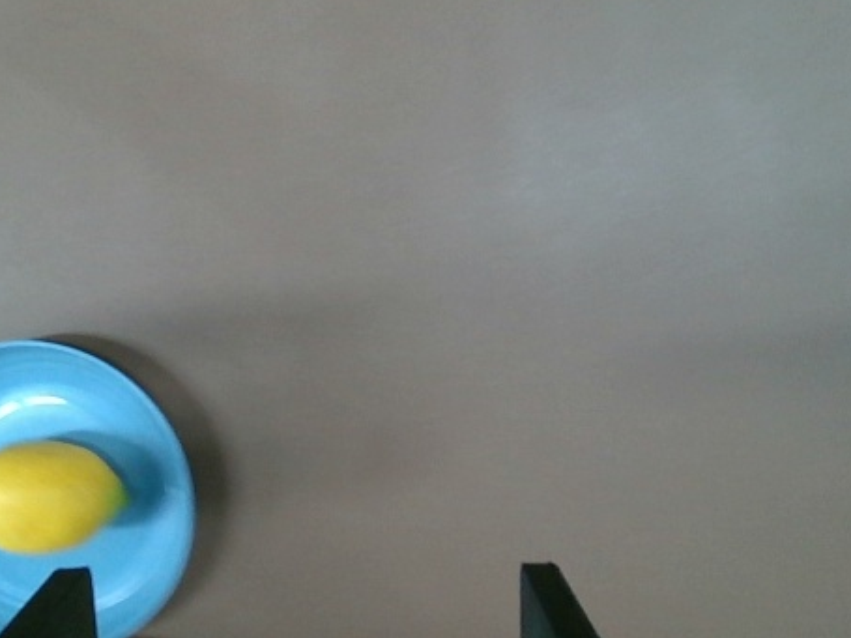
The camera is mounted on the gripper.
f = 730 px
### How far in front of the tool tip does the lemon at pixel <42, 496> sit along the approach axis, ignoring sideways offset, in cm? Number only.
23.1

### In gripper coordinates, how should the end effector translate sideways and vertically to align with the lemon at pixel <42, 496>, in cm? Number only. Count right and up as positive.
(-16.2, -7.0)

